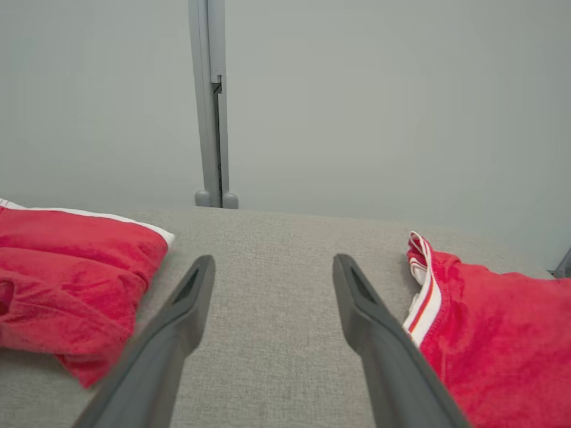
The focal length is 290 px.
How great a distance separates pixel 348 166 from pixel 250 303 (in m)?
0.541

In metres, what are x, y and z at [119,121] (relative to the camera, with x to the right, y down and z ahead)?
(-0.392, -0.218, 0.682)

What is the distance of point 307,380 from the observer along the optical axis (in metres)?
0.191

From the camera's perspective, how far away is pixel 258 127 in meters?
0.683

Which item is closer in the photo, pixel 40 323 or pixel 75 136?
pixel 40 323

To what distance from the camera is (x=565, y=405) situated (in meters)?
0.175

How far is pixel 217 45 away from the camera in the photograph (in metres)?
0.613

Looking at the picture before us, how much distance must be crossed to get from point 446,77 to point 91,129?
80.2cm

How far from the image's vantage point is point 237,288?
0.262 m

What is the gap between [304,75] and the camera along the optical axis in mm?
635

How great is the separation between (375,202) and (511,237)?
0.391 metres

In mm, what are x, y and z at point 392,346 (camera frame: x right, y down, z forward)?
(26, 32, 69)

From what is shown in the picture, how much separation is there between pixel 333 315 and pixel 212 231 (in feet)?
0.587

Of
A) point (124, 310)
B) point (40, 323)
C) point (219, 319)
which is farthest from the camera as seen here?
point (219, 319)

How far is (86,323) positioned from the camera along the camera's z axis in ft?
0.537

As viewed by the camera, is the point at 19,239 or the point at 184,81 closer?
the point at 19,239

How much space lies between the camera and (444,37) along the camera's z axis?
23.67 inches

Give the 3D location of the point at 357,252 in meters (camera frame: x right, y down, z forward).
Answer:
(0.082, 0.044, 0.338)

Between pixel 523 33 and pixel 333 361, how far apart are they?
732mm

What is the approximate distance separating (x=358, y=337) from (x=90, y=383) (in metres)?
0.176

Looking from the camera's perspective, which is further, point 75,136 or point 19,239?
point 75,136

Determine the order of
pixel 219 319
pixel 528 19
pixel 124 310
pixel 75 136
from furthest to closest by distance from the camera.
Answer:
pixel 75 136 > pixel 528 19 > pixel 219 319 > pixel 124 310

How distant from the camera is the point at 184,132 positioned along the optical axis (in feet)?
2.284
